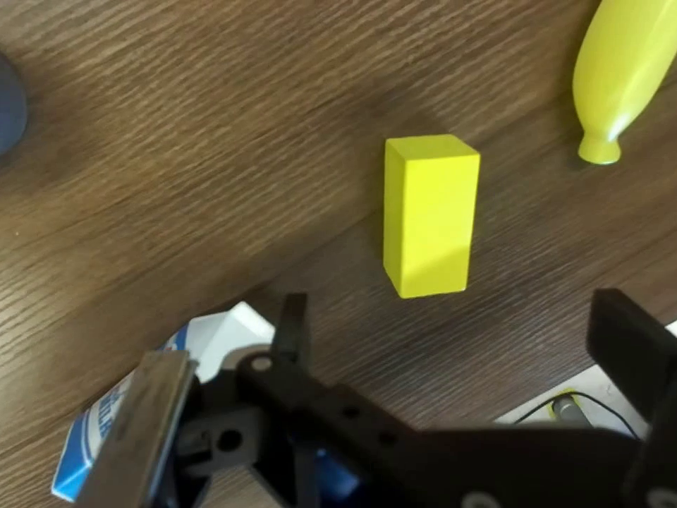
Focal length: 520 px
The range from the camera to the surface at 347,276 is 0.236 m.
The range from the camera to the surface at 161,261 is 0.217 m.
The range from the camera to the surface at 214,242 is 0.217 m.
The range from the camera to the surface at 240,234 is 0.217 m.
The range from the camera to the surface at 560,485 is 0.079 m.
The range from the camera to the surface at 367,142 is 0.208 m.
